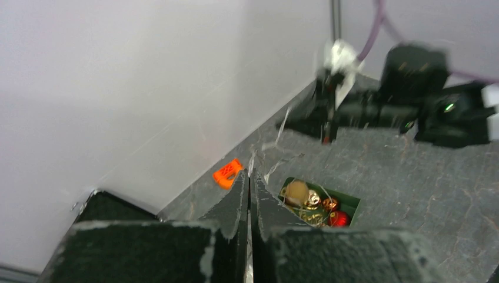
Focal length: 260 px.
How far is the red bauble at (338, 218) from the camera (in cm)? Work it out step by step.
True size ≈ 4.7 cm
Endpoints: (328, 218), (349, 218)
Apparent size = 349 - 328 = 21 px
Depth = focal length * true size / apparent size = 260 * 4.7 / 21 = 58.2 cm
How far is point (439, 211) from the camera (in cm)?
59.9
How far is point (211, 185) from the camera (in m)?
0.83
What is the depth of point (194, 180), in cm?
86.1
